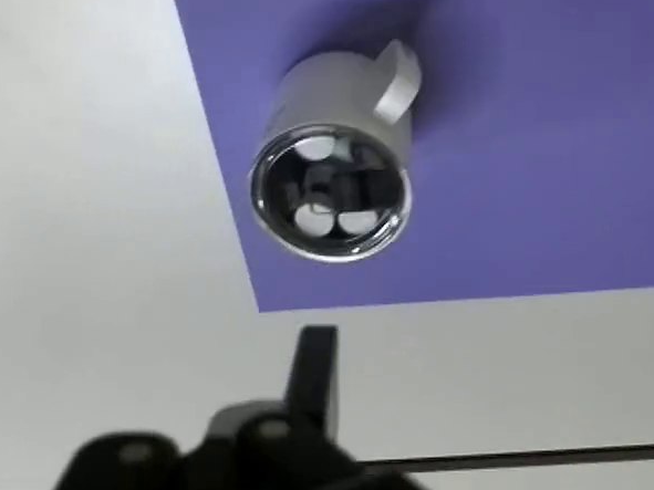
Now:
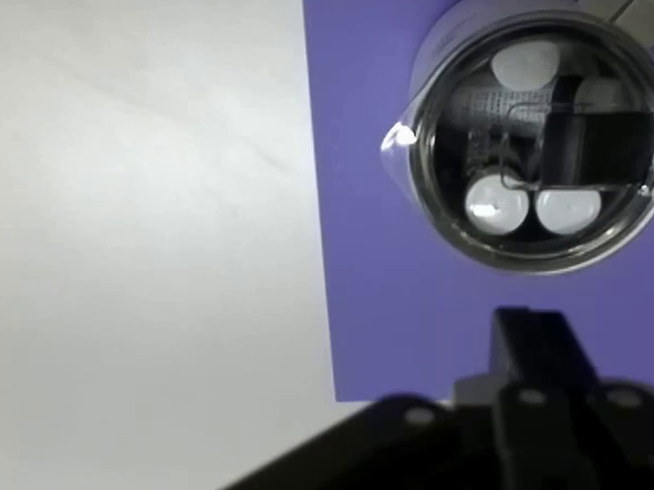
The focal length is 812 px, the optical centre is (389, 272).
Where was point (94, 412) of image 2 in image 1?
[96, 327]
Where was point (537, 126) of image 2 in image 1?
[326, 180]
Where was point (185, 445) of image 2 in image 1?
[161, 345]
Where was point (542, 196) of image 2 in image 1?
[340, 215]
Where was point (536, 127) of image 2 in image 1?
[326, 181]
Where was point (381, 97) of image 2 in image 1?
[256, 120]
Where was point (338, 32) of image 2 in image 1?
[220, 83]
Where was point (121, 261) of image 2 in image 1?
[98, 233]
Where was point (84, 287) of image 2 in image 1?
[76, 250]
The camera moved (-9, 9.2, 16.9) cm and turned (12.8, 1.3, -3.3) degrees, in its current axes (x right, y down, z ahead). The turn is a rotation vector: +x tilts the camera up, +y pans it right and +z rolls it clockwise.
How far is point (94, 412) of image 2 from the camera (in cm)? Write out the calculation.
Match in image 1: (96, 327)
Lens distortion: small
Corrected for the turn = (96, 327) rotated by (-12.8, -1.3, 3.3) degrees = (55, 498)
Parallax in y = 498 - 412 = 86 px
Pixels from centre = 498 - 272 = 226 px
Depth = (focal length · move down - pixels from centre · move ahead) / parallax = (812 · 9.2 - 226 · 16.9) / 86 = (7470.4 - 3819.4) / 86 = 3651 / 86 = 42.5 cm
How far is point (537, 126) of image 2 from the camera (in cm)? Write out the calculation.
Match in image 1: (326, 180)
Lens distortion: small
Corrected for the turn = (326, 180) rotated by (-12.8, -1.3, 3.3) degrees = (308, 358)
Parallax in y = 358 - 126 = 232 px
Pixels from centre = 358 - 272 = 86 px
Depth = (focal length · move down - pixels from centre · move ahead) / parallax = (812 · 9.2 - 86 · 16.9) / 232 = (7470.4 - 1453.4) / 232 = 6017 / 232 = 25.9 cm
